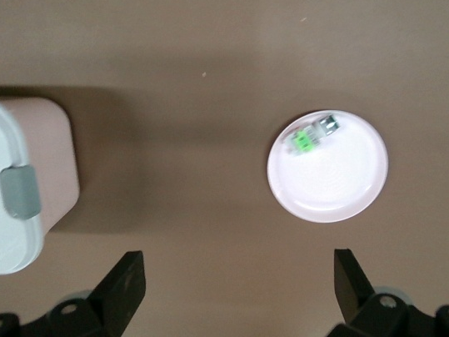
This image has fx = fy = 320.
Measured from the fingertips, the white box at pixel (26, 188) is 34.8 centimeters away.
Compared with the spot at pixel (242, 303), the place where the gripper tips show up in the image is higher.
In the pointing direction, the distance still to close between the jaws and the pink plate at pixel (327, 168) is 35.3 centimeters.
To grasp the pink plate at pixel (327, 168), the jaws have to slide right.
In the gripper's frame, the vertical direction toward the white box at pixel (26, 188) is down.
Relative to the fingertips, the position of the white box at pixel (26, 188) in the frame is higher.
